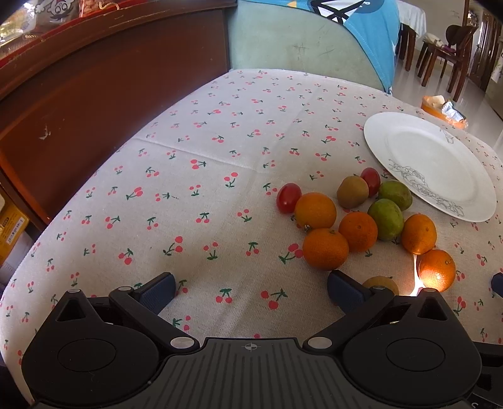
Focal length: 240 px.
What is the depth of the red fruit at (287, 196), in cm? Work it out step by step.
Physical size ~ 2.5 cm
Edges: (281, 212), (294, 183)
Size in pixels = sqrt((294 - 281)**2 + (212 - 183)**2) = 32 px
Distance = focal length * physical size / size in pixels = 240 * 2.5 / 32 = 18.8 cm
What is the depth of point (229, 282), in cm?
15.4
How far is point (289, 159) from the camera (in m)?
0.224
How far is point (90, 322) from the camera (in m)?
0.060
